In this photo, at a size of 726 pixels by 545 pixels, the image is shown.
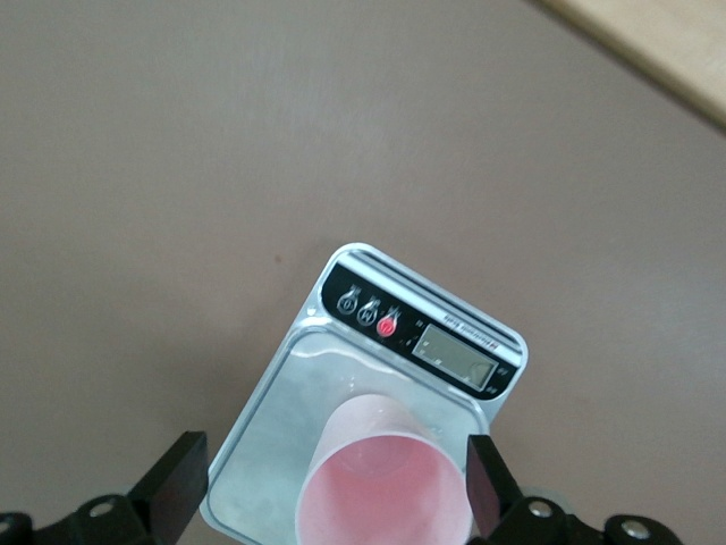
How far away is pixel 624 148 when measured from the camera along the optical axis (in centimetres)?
29.6

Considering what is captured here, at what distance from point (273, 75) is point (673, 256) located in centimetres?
29.8

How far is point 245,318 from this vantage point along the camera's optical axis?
296 mm

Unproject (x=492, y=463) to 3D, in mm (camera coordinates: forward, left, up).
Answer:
(126, -36, -54)

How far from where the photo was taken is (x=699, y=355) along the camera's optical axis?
31.2cm

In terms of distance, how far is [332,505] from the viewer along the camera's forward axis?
0.786 ft

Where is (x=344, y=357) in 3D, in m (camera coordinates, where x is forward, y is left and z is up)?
(0.275, 0.014, -0.050)

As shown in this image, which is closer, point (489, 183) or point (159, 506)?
point (159, 506)

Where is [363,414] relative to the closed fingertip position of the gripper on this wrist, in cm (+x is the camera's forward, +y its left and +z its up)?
(7.1, -0.9, -1.1)

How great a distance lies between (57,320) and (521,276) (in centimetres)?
31.3

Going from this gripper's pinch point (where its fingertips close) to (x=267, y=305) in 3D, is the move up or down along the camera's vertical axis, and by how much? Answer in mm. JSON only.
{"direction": "up", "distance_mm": 43}

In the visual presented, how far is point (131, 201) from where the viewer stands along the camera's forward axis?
0.931ft

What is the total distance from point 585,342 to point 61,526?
305 millimetres

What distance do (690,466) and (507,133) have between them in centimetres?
27.7

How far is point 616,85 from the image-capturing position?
0.957 feet

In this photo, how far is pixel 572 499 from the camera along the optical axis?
0.32m

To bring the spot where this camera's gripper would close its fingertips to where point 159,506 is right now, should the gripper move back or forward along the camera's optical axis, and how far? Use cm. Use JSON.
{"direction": "back", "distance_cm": 4.7}

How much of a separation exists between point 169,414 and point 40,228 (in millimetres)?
148

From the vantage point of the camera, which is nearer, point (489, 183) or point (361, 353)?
point (361, 353)

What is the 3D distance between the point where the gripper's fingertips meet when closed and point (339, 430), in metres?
0.07

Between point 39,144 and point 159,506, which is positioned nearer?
point 159,506

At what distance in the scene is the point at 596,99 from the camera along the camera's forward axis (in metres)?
0.29

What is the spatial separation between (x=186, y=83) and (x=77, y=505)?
295mm

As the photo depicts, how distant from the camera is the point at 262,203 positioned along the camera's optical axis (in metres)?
0.29

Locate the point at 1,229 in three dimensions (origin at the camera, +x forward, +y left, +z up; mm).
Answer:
(281, 235, 31)
